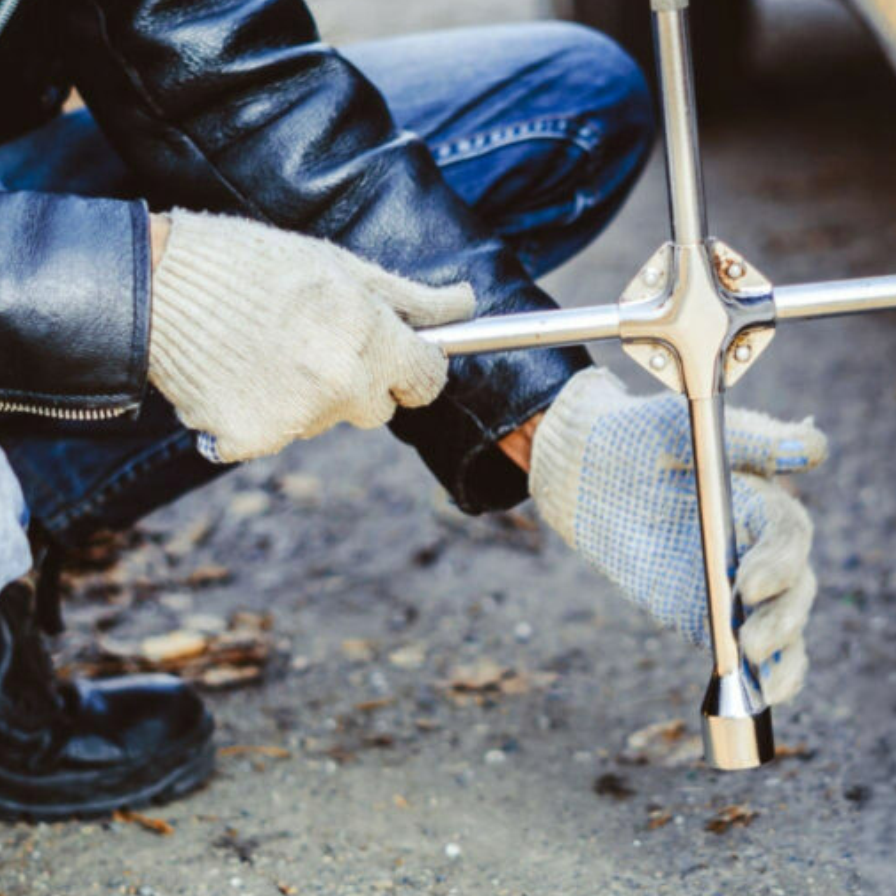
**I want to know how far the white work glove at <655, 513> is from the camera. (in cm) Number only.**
128.8

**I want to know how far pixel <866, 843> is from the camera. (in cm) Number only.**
136.2

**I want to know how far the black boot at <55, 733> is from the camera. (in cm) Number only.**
144.2

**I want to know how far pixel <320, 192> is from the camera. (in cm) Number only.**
132.9

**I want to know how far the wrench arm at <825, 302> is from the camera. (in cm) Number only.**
118.7

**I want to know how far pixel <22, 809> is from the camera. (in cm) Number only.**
142.2

